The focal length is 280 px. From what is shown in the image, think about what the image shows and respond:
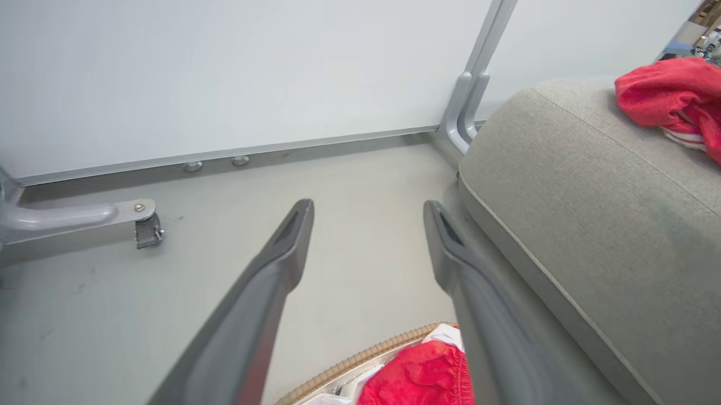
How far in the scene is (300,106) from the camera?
1.879ft

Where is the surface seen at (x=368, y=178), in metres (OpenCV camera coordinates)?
(0.017, -0.037, 0.705)

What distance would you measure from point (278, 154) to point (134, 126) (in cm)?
30.4

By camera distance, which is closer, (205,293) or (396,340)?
(396,340)

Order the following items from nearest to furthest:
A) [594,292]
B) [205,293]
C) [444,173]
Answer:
[594,292] < [205,293] < [444,173]

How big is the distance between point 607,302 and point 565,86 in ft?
1.12

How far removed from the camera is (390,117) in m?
0.70

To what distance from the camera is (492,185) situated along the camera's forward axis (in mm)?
512

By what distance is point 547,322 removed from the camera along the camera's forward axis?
1.671 ft

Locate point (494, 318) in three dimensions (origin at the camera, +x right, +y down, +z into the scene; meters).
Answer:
(0.030, 0.029, 0.062)

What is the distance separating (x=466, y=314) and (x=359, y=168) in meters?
0.66

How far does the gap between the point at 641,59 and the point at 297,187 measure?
1.34 meters

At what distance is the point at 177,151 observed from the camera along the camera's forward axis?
0.53 meters

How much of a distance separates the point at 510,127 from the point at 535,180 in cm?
10.1

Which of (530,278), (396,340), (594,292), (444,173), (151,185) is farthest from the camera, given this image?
(444,173)

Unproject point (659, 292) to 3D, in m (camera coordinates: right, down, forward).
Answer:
(0.367, 0.123, 0.318)

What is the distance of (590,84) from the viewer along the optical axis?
44.1 centimetres

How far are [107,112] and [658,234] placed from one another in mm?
803

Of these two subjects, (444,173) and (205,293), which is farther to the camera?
(444,173)

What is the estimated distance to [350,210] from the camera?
62.4 centimetres

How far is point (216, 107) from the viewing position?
50.2cm

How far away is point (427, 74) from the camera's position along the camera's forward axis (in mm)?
653

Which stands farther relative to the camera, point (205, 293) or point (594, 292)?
point (205, 293)
